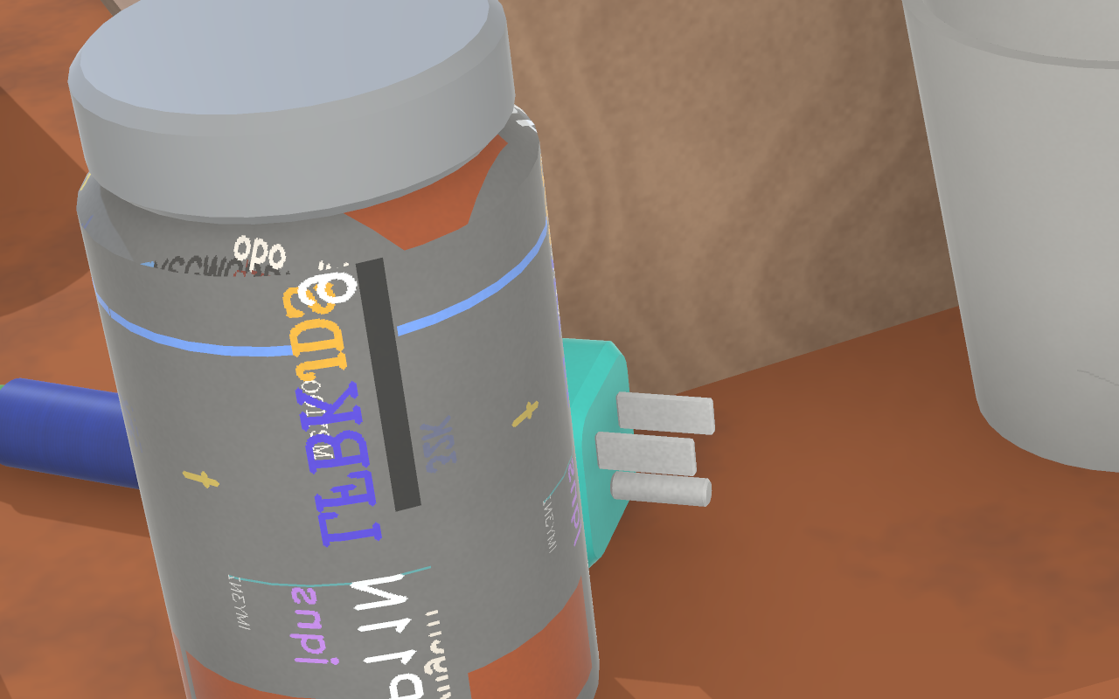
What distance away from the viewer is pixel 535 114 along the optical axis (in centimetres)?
40.3

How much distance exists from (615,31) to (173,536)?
0.128 meters

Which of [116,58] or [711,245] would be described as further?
[711,245]

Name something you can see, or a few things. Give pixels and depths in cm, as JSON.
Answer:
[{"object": "jar", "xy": [337, 347], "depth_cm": 29.7}]

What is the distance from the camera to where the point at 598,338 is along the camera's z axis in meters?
0.428

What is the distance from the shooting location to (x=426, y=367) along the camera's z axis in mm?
302

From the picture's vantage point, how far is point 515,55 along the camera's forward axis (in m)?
0.396

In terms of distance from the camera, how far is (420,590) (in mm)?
317

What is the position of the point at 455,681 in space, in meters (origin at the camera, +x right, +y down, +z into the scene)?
(-0.014, 0.046, 0.326)

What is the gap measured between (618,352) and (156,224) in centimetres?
11.6

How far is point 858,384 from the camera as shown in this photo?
17.18 inches

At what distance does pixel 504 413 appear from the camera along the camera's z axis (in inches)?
12.36

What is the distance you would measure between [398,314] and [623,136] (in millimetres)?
123

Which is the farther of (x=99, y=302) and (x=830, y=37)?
(x=830, y=37)

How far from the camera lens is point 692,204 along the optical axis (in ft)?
1.389

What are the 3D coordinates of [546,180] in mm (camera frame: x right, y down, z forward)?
(-2, -29, 409)

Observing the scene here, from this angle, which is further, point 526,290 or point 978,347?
point 978,347

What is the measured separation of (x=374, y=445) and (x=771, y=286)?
0.150 meters
